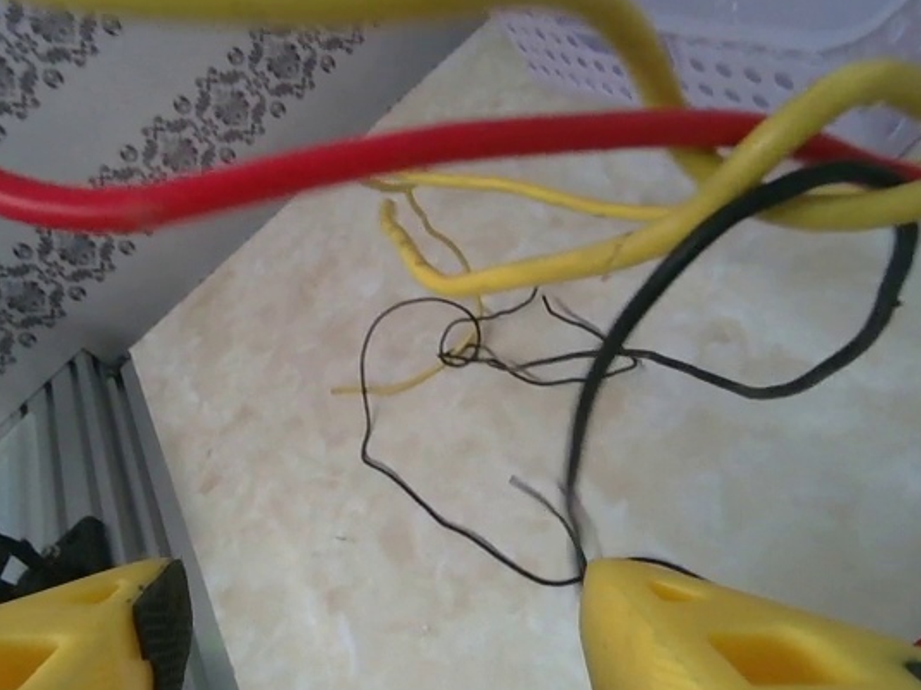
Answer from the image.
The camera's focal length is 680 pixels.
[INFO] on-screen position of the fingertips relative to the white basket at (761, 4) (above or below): below
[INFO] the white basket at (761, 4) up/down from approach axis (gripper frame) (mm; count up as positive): 78
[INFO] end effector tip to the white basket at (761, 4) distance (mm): 433
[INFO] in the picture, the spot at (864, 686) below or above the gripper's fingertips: below
